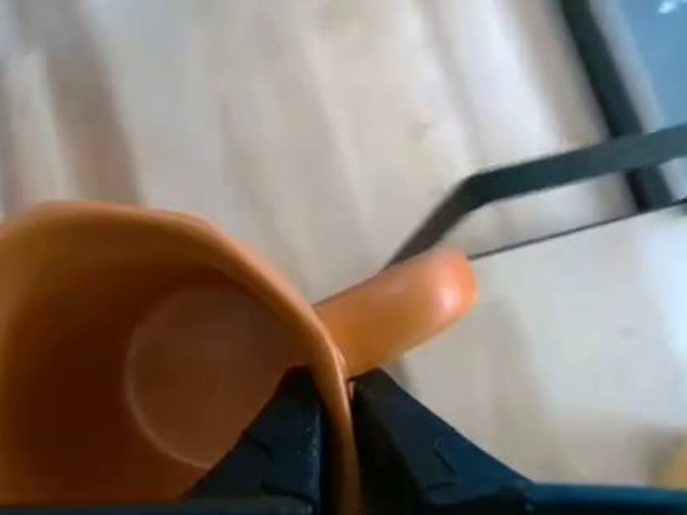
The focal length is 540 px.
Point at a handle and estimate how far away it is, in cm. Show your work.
Pixel: (406, 303)
Edges: (384, 270), (420, 343)
Size in pixels = √((420 − 384)² + (343 − 270)²) = 81 px
Real size ≈ 1.6 cm
Distance from the camera = focal length × real size ÷ size in pixels = 540 × 1.6 ÷ 81 = 10.7 cm
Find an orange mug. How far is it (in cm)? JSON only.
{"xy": [96, 338], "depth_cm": 13.3}
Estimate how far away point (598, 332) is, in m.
0.301
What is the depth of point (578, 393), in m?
0.295
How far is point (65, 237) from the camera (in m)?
0.101
